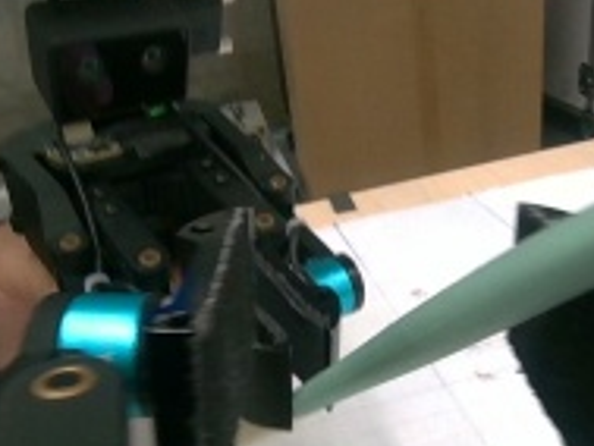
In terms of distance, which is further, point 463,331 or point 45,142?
point 45,142

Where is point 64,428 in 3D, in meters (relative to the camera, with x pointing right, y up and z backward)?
(-0.020, -0.018, -0.060)

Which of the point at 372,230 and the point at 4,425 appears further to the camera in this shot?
the point at 372,230

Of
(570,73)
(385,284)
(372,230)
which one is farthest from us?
(570,73)

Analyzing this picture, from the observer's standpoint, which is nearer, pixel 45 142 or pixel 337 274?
pixel 337 274

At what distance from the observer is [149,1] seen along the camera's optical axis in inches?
7.49

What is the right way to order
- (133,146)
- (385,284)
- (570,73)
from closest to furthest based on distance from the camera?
(133,146) < (385,284) < (570,73)

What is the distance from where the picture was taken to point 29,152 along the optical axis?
7.89 inches

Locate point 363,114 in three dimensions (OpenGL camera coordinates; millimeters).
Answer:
(178, 289, -1832)

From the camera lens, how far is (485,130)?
1.913 metres

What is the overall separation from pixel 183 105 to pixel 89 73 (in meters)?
0.033

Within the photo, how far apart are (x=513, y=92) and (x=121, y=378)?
195.4 cm

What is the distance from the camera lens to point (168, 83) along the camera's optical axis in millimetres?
202

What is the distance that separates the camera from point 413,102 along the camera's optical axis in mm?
1838

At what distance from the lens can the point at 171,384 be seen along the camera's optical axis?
0.240 feet

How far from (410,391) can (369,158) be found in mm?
1537

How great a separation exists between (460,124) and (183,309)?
1.891 metres

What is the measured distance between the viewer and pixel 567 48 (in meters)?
2.189

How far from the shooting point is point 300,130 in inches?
71.93

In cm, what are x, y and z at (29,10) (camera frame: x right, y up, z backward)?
(-7.0, 5.6, -18.2)

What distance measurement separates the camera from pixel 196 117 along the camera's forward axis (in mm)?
210

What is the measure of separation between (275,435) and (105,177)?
0.702 feet

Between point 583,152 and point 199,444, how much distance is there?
66.5cm
